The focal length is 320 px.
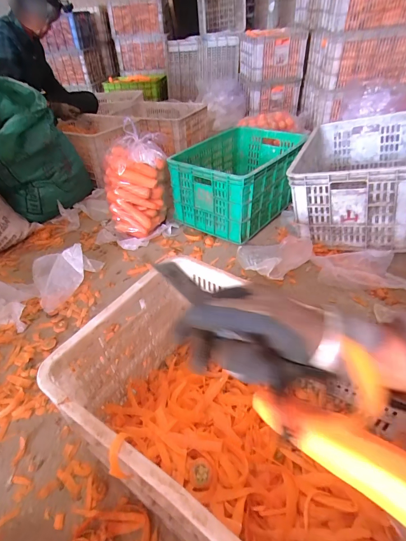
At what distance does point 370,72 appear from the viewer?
1.70 metres

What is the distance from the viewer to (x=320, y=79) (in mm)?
1867

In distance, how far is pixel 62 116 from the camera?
161.4cm

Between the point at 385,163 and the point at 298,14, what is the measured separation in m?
1.69

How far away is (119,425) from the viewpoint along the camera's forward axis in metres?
0.63

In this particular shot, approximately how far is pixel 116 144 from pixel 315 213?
0.74 metres

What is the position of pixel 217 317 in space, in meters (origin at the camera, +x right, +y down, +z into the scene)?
(0.011, 0.039, 0.268)

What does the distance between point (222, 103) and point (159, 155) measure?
171.2 centimetres

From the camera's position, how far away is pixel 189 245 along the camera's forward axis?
1.17 meters

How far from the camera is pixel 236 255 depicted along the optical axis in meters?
1.11

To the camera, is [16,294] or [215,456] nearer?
[215,456]

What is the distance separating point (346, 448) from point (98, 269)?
0.96 metres

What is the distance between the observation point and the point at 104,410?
627mm

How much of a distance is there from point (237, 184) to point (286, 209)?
0.40 meters

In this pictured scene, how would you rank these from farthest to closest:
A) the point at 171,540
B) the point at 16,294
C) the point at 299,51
the point at 299,51
the point at 16,294
the point at 171,540

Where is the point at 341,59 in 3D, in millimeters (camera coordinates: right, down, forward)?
(736, -1131, 1697)

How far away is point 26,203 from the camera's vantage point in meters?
1.24

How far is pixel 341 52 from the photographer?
1.68 meters

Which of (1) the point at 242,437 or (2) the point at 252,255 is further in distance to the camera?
(2) the point at 252,255

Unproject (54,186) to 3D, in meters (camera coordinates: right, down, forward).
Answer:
(-0.628, -0.356, 1.282)

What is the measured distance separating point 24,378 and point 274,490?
60.7 centimetres

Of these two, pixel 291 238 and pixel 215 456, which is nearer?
pixel 215 456

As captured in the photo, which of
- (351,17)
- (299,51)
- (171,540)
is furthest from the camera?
(299,51)
